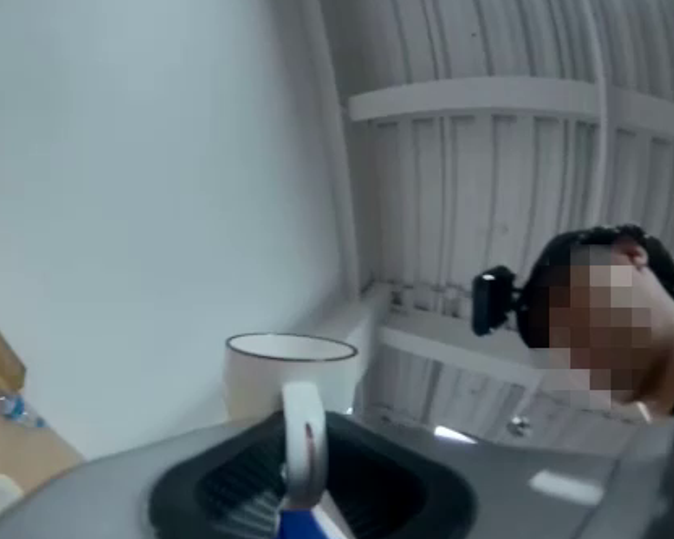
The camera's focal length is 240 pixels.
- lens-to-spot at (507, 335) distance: 1.6 m.
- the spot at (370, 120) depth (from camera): 1.5 m.
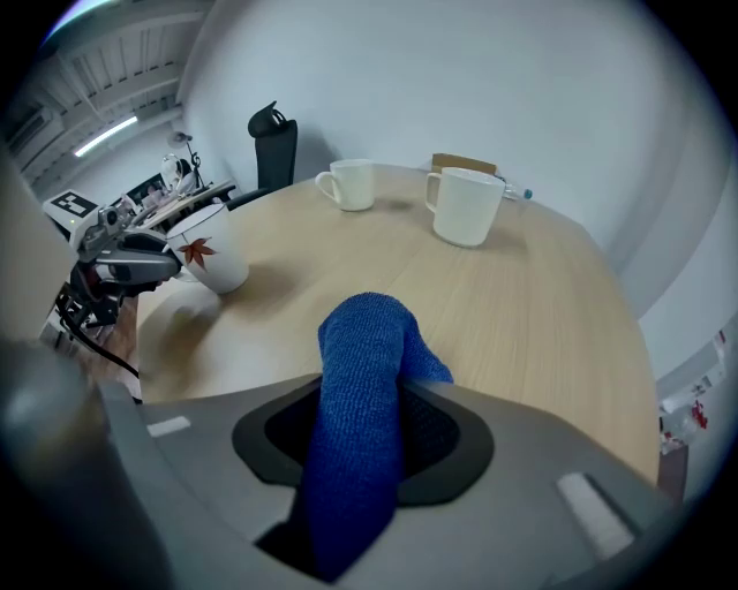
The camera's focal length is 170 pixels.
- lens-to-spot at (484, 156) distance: 0.5 m.
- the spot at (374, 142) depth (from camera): 0.7 m.
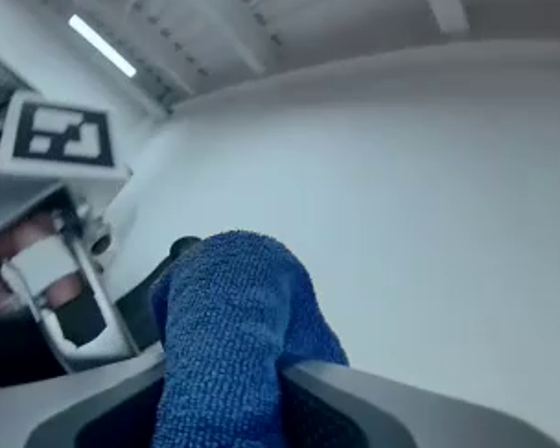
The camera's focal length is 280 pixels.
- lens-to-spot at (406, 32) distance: 1.4 m.
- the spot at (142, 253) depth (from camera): 2.0 m.
